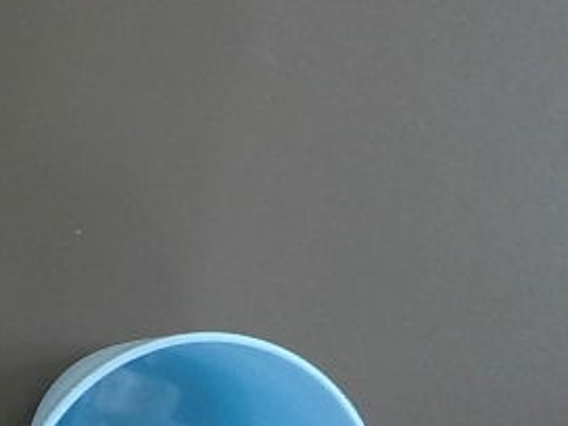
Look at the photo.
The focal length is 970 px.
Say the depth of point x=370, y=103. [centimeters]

30.2

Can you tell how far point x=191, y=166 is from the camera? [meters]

0.281

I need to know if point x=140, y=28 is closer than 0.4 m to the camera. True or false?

true

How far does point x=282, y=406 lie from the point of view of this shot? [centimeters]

23.8

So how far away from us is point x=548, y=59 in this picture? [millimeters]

324

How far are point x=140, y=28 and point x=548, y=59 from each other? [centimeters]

13.2

